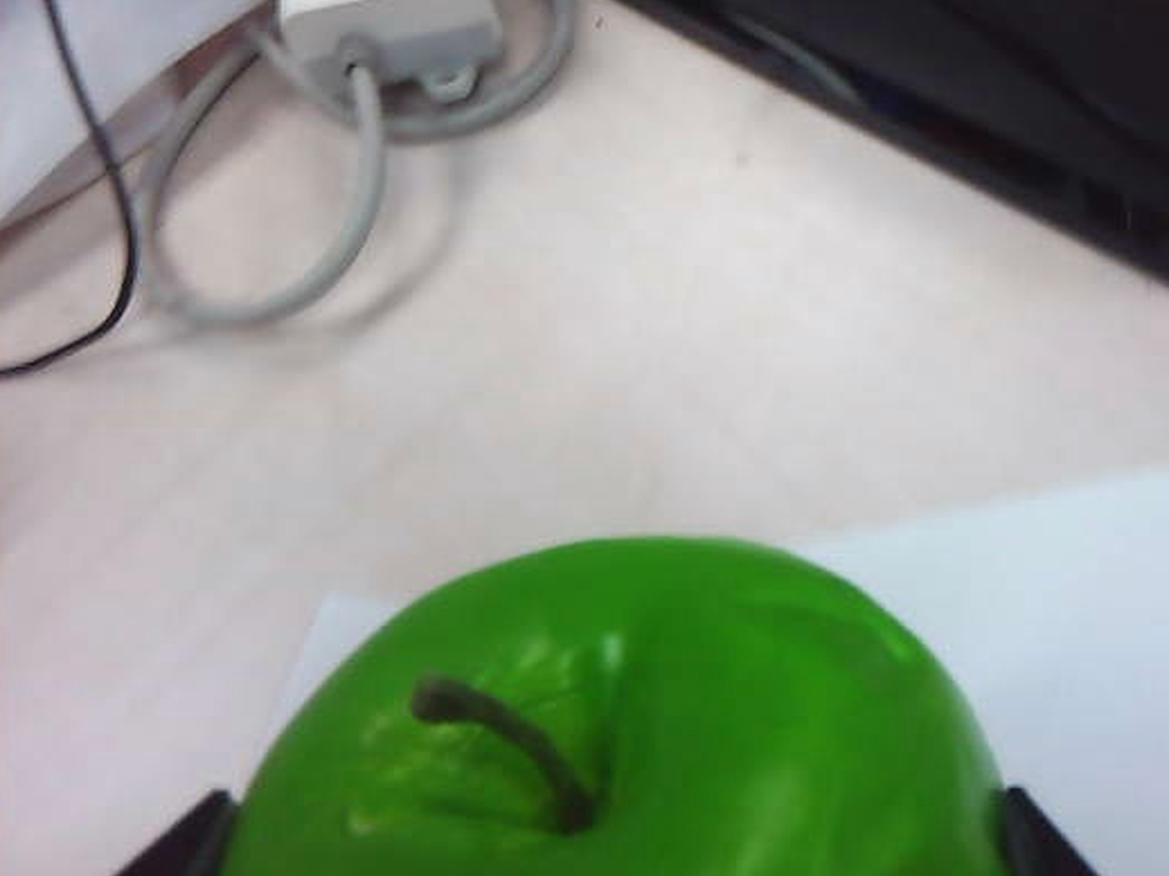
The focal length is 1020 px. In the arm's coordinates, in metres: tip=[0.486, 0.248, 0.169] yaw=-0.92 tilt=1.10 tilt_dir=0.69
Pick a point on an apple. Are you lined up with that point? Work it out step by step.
Apple: pixel (607, 764)
Going straight down, the gripper lands at: (617, 805)
Offset right in the image ≈ -0.001 m
Offset up in the image ≈ 0.002 m
Image right, in the arm's axes = (cos(yaw), sin(yaw)) = (cos(-0.92), sin(-0.92)) = (0.606, -0.796)
Image up, in the arm's axes = (-sin(yaw), cos(yaw)) = (0.796, 0.606)
Move = offset right × image right + offset up × image up = -0.001 × (0.606, -0.796) + 0.002 × (0.796, 0.606) = (0.001, 0.002) m
Target = tip + move = (0.486, 0.248) + (0.001, 0.002) = (0.487, 0.250) m
Length of the move = √(0.001² + 0.002²) = 0.002 m
Lined up (within 0.02 m)? 0.002 < 0.02, so yes
